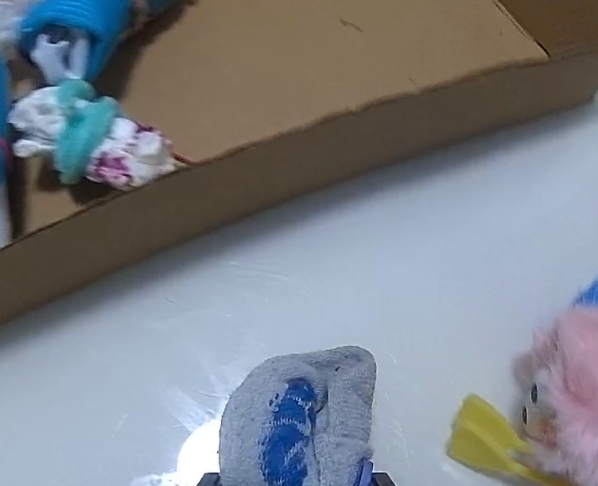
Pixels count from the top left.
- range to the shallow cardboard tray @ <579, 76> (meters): 0.22
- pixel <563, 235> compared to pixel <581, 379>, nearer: pixel <581, 379>
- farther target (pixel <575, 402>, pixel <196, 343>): pixel <196, 343>
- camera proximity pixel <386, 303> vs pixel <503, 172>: pixel <386, 303>
